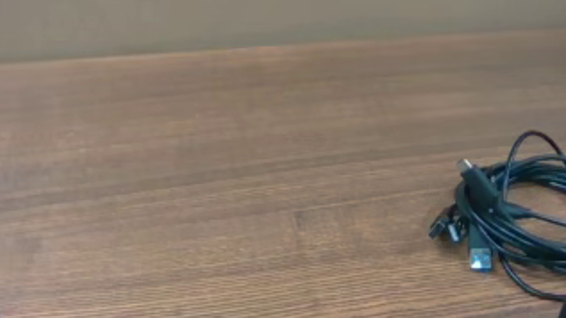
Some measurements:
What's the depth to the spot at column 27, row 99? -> ~525 millimeters
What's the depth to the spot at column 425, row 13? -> ~642 millimeters
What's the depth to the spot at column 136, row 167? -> ~437 millimeters
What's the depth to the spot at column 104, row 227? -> ~381 millimeters
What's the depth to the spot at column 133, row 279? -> ~343 millimeters
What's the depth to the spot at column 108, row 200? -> ~404 millimeters
